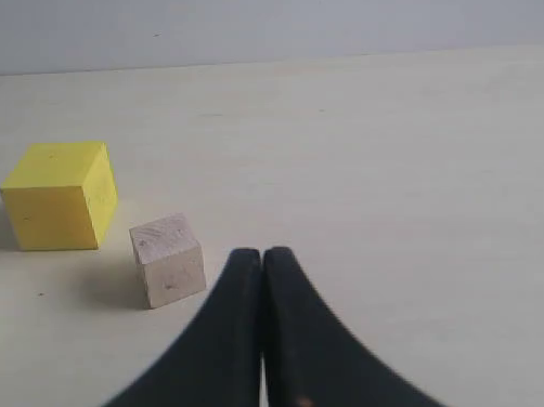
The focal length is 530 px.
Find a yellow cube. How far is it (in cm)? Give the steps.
Location: (60, 192)
Edge pixels: (1, 197), (116, 194)
Size in the image = √((116 − 1)² + (197 − 194)²) = 115 px
Physical size ≈ 8.4 cm
Distance = focal length × physical size ÷ size in the image = 530 × 8.4 ÷ 115 = 38.7 cm
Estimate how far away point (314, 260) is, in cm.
37.4
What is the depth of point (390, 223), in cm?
40.5
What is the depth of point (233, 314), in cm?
8.7
